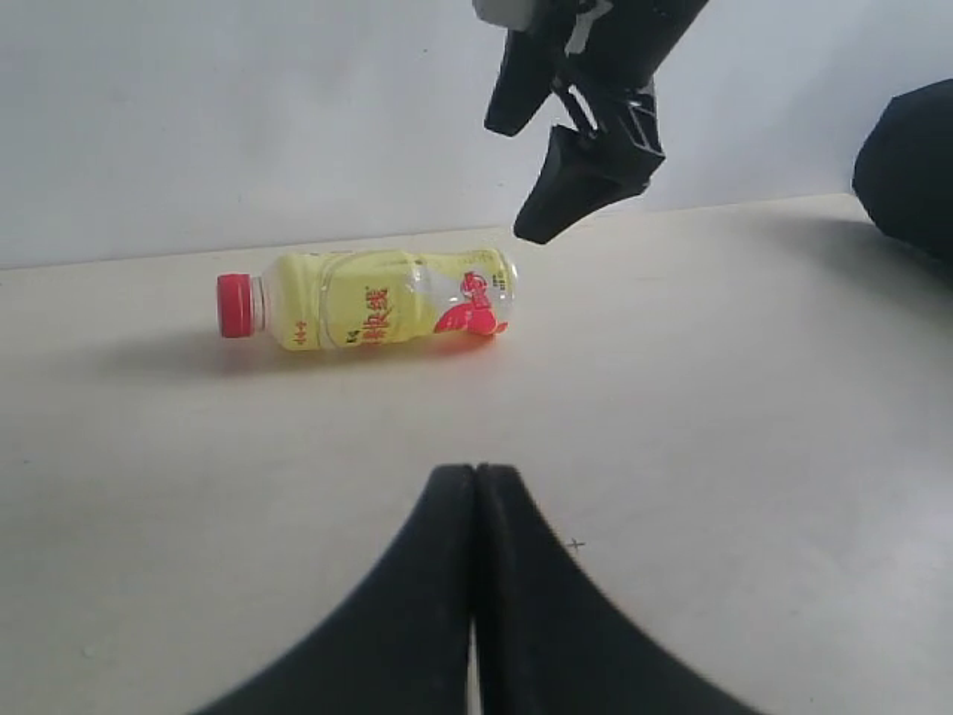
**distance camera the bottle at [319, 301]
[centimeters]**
Looks like 46.3 centimeters.

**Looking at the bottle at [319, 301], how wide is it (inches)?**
Probably around 2.4 inches.

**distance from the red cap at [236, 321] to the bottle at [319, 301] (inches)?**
Best guess: 2.1 inches.

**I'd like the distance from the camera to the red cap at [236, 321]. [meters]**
The depth is 0.459 meters.

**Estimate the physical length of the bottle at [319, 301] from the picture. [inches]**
I make the bottle at [319, 301] about 7.5 inches.

